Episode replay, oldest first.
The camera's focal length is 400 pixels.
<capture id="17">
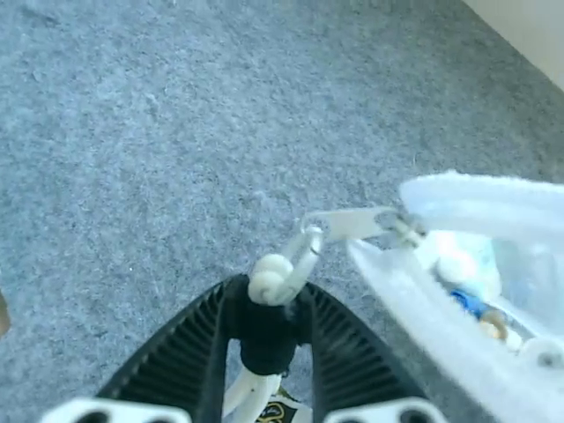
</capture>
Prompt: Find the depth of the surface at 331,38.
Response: About 36.0cm.

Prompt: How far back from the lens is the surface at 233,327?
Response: Around 11.5cm.

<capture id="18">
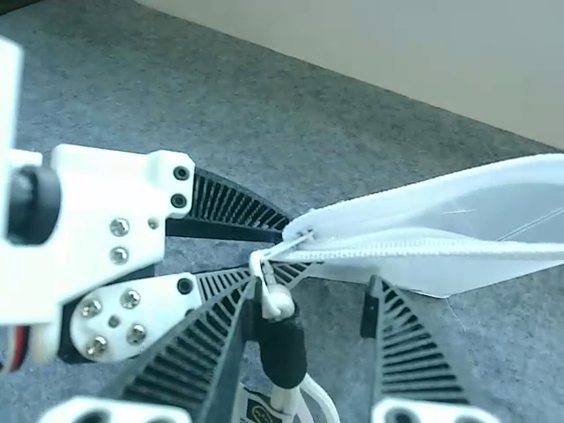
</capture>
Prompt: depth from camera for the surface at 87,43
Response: Close to 53.4cm.

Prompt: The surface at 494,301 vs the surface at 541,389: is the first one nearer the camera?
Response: no

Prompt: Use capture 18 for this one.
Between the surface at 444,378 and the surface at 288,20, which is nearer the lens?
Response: Should be the surface at 444,378.

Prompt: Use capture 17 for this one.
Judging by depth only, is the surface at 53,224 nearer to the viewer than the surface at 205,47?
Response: yes

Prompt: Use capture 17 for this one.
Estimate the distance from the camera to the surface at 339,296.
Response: About 23.5cm.

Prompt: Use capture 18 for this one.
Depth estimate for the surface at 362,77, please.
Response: Maybe 52.5cm.

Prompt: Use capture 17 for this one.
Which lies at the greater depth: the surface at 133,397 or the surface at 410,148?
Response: The surface at 410,148 is further away.

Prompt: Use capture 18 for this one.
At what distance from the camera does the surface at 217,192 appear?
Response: Its depth is about 16.5cm.

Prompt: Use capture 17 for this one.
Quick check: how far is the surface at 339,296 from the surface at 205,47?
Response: Roughly 21.8cm.

